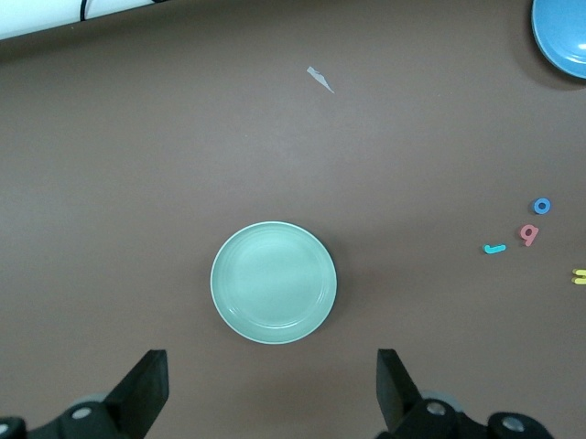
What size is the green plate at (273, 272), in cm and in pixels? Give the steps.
True size ≈ 19.8 cm
Edges: (211, 282), (336, 282)
Size in pixels = 336 − 211 = 125 px
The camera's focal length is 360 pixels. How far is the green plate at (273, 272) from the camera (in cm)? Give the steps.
Depth = focal length × true size / size in pixels = 360 × 19.8 / 125 = 57.0 cm
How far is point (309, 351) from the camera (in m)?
0.590
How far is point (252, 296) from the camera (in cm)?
57.9
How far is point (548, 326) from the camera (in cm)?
57.1
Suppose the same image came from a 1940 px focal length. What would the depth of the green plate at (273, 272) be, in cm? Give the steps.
Depth = focal length × true size / size in pixels = 1940 × 19.8 / 125 = 307.3 cm
